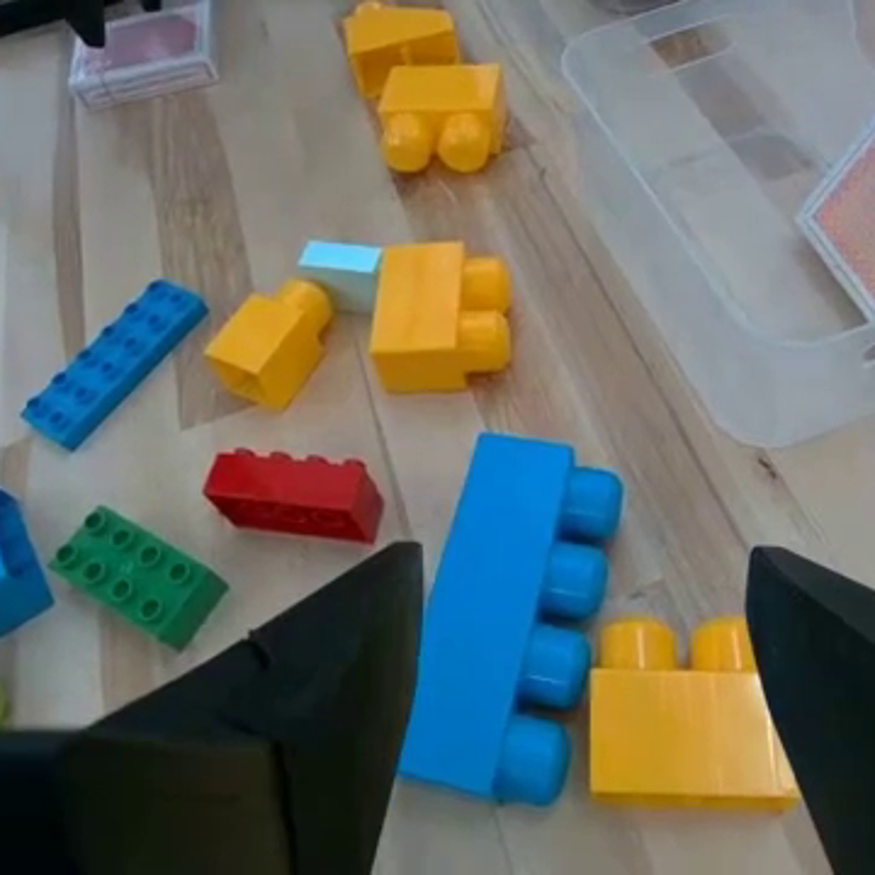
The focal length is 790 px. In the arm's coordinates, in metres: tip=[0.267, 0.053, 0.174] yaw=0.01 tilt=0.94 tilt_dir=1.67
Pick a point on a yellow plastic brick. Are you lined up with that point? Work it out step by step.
Yellow plastic brick: at (684, 740)
Going straight down, the gripper lands at: (613, 780)
Offset right in the picture ~ 0.022 m
Offset up in the picture ~ 0.012 m
Picture right, in the arm's axes = (cos(yaw), sin(yaw)) = (cos(0.01), sin(0.01)) = (1.000, 0.010)
Picture up, in the arm's axes = (-sin(yaw), cos(yaw)) = (-0.010, 1.000)
Move = offset right * picture right + offset up * picture up = 0.022 * (1.000, 0.010) + 0.012 * (-0.010, 1.000) = (0.022, 0.012) m
Target = tip + move = (0.267, 0.053) + (0.022, 0.012) = (0.289, 0.065) m
Distance to move = sqrt(0.022**2 + 0.012**2) = 0.025 m
Lined up (within 0.02 m)? 0.025 >= 0.02, so no
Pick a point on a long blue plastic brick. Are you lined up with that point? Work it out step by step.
Long blue plastic brick: at (71, 404)
Going straight down, the gripper lands at: (613, 780)
Offset right in the picture ~ -0.241 m
Offset up in the picture ~ 0.170 m
Picture right, in the arm's axes = (cos(yaw), sin(yaw)) = (cos(0.01), sin(0.01)) = (1.000, 0.010)
Picture up, in the arm's axes = (-sin(yaw), cos(yaw)) = (-0.010, 1.000)
Move = offset right * picture right + offset up * picture up = -0.241 * (1.000, 0.010) + 0.170 * (-0.010, 1.000) = (-0.243, 0.168) m
Target = tip + move = (0.267, 0.053) + (-0.243, 0.168) = (0.024, 0.221) m
Distance to move = sqrt((-0.243)**2 + 0.168**2) = 0.295 m
Lined up (within 0.02 m)? 0.295 >= 0.02, so no
